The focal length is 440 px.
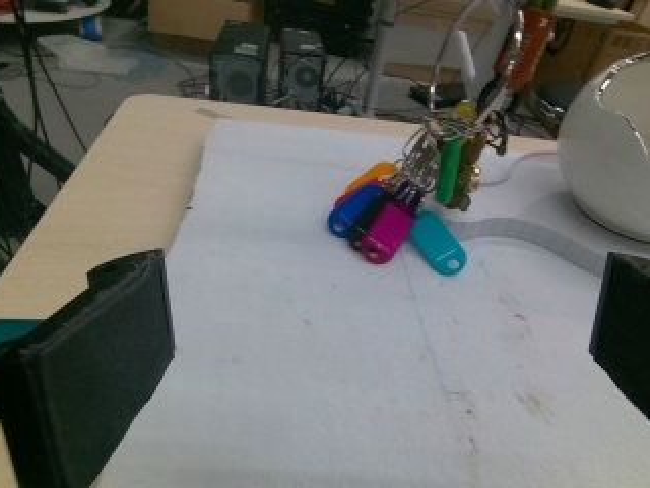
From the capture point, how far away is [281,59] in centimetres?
164.7

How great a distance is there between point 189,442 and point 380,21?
1861mm

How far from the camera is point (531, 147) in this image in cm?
47.8

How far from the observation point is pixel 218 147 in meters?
0.343

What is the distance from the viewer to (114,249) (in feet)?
0.883

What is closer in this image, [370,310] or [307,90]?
[370,310]

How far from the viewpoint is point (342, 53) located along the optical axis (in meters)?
2.430

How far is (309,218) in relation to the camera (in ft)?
0.949

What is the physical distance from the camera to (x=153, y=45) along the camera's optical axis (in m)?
2.382

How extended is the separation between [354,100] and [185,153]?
1791mm

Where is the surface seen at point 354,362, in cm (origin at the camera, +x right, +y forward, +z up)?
(1.4, 20.8, -5.6)

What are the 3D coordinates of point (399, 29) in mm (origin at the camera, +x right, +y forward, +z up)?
(402, 2372, 1162)

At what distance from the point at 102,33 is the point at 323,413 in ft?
9.241

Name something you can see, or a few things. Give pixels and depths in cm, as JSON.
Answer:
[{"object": "key tags", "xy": [395, 218], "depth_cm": 27.7}]

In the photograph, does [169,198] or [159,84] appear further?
[159,84]

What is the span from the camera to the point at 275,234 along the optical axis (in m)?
0.271

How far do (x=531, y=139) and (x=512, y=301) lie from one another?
31.7 cm

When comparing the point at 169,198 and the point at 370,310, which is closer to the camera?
the point at 370,310
